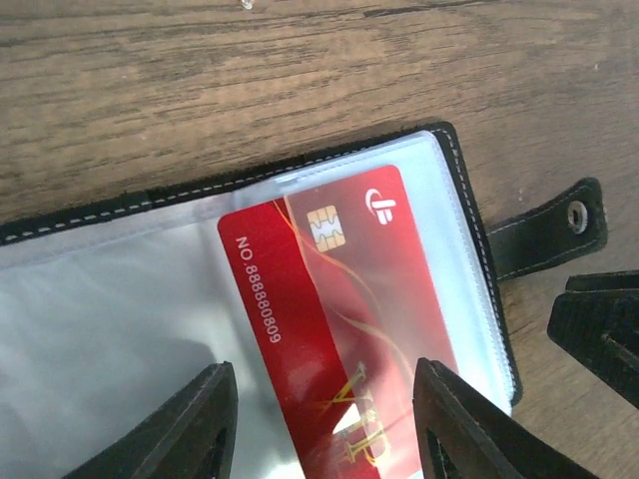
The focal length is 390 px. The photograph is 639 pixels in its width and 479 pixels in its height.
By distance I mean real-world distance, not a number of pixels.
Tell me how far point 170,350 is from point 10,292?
36 millimetres

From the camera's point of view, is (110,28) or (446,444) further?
(110,28)

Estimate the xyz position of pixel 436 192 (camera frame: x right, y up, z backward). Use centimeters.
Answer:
(3.5, 1.6, -12.2)

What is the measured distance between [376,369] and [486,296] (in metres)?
0.045

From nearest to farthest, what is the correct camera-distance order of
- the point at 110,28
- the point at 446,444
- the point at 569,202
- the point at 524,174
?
the point at 446,444 < the point at 110,28 < the point at 569,202 < the point at 524,174

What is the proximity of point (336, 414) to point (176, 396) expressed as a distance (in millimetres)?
45

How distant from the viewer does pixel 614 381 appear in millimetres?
110

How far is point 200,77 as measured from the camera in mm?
103

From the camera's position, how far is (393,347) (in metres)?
0.108

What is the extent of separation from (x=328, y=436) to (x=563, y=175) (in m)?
0.142

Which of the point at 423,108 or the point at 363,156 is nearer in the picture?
the point at 363,156

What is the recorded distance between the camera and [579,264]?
16.6 centimetres

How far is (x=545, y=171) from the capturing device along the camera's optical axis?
15.9 cm

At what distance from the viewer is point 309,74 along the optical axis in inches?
4.60

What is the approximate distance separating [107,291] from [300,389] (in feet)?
0.172

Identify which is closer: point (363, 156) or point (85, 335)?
point (85, 335)

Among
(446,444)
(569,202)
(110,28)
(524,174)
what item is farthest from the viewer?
(524,174)

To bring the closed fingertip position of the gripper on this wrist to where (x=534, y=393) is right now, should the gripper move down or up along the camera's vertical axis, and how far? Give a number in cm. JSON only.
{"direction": "down", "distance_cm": 2.4}

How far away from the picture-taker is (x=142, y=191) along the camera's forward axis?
9.6 centimetres

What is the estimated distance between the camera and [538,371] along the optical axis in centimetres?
15.2

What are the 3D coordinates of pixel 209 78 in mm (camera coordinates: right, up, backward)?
(-31, 44, -104)

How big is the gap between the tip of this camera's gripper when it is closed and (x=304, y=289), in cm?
2.4

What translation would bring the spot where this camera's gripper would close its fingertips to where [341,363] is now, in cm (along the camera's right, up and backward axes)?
(0.4, 0.3, -0.7)

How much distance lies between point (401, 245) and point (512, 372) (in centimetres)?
7.0

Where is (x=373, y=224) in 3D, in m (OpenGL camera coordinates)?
(0.014, 0.005, -0.107)

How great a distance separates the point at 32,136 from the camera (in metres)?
0.087

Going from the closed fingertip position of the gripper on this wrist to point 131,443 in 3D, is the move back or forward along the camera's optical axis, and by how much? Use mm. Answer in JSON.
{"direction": "back", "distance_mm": 37}
